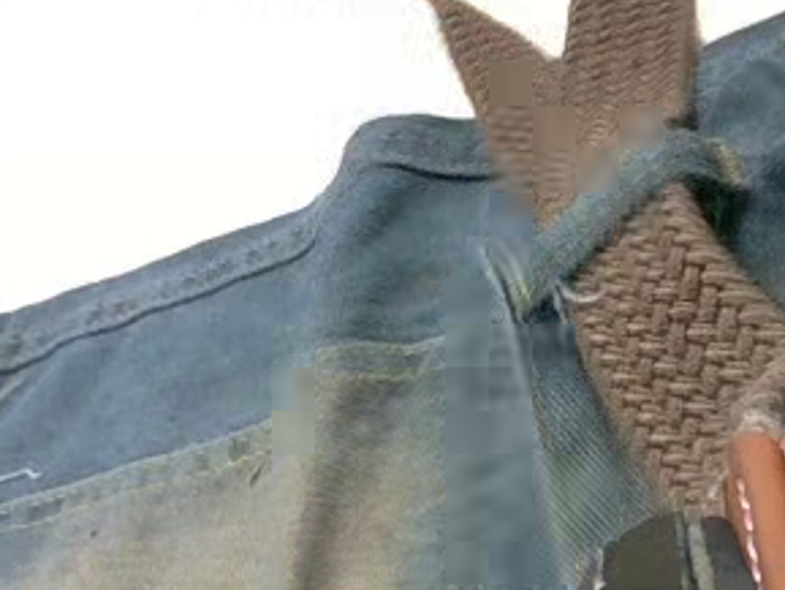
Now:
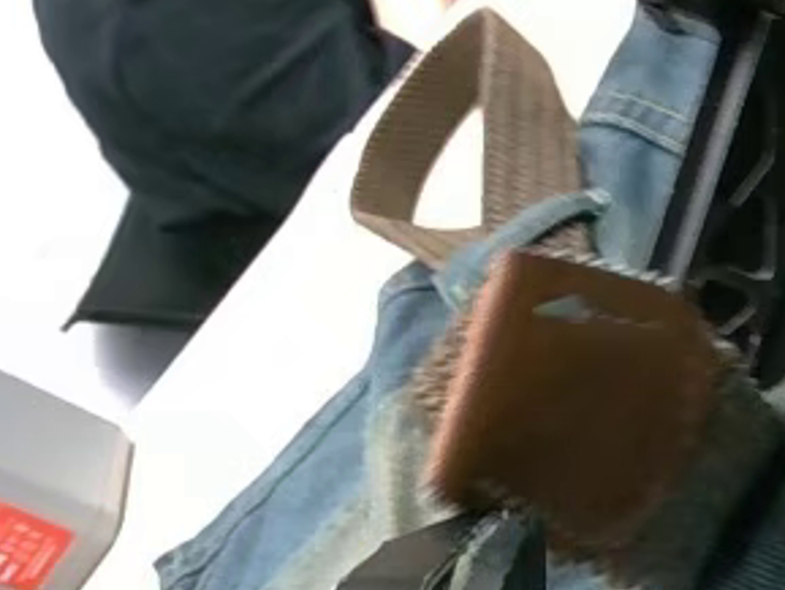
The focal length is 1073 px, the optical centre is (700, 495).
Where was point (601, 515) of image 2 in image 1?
moved
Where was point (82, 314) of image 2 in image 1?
out of view
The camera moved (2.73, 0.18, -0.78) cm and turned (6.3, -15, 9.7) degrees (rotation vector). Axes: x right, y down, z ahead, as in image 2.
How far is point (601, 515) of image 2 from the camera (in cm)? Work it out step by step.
Same point in image 1: it moved, so can't triangulate
Depth: about 12.2 cm
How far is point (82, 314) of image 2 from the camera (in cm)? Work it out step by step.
Same point in image 1: out of view, so can't triangulate
Depth: about 87.3 cm
